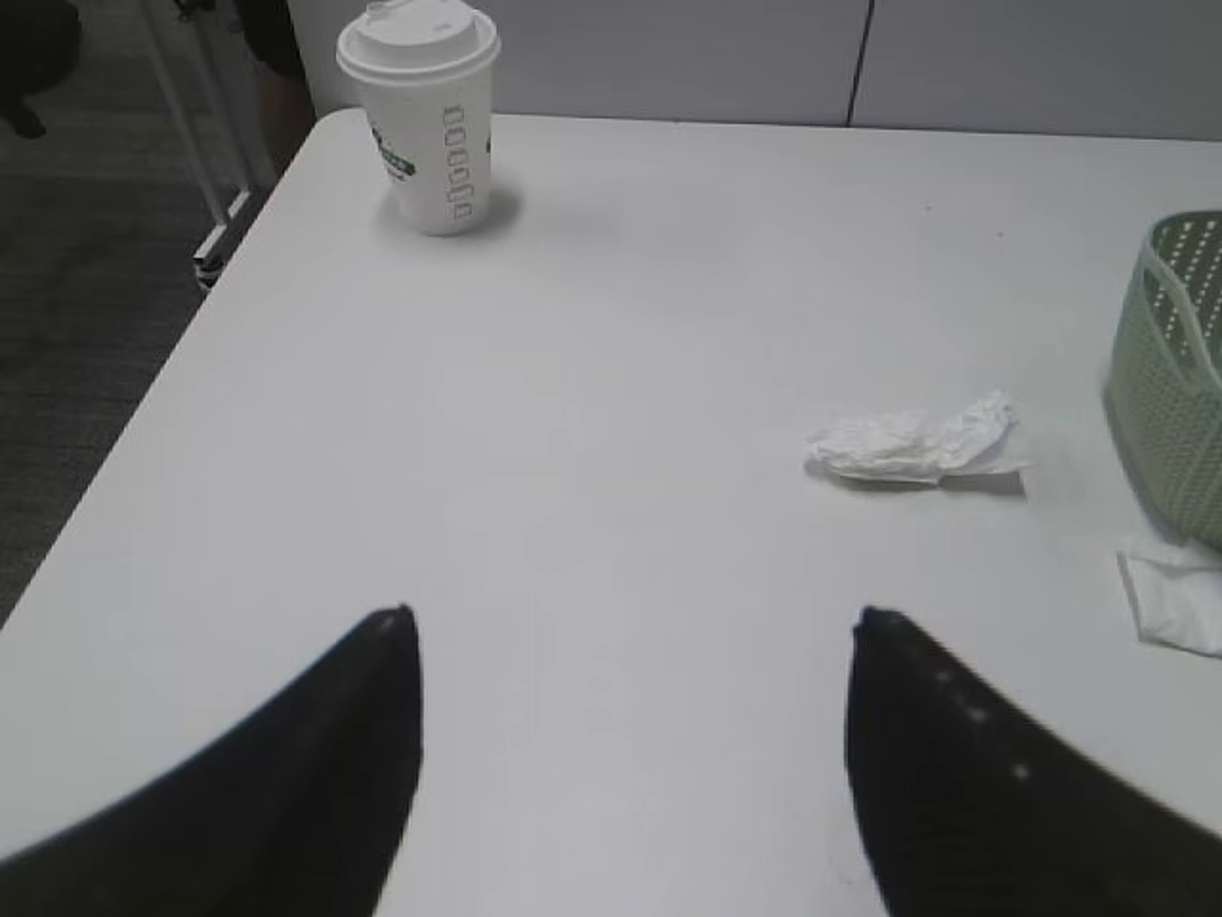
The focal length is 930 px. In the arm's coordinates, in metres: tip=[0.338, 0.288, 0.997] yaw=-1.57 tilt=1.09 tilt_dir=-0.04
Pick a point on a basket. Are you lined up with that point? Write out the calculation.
Basket: at (1165, 383)
Spot straight below the gripper: below the image
Offset right in the image ≈ 0.257 m
Offset up in the image ≈ 0.244 m
Image right, in the arm's axes = (cos(yaw), sin(yaw)) = (cos(-1.57), sin(-1.57)) = (0.001, -1.000)
Image up, in the arm's axes = (-sin(yaw), cos(yaw)) = (1.000, 0.001)
Move = offset right · image right + offset up · image up = 0.257 · (0.001, -1.000) + 0.244 · (1.000, 0.001) = (0.244, -0.257) m
Goal = tip + move = (0.338, 0.288) + (0.244, -0.257) = (0.582, 0.031) m
Distance to move = √(0.244² + (-0.257)²) = 0.354 m
Lined up (within 0.02 m)? 0.354 ≥ 0.02, so no
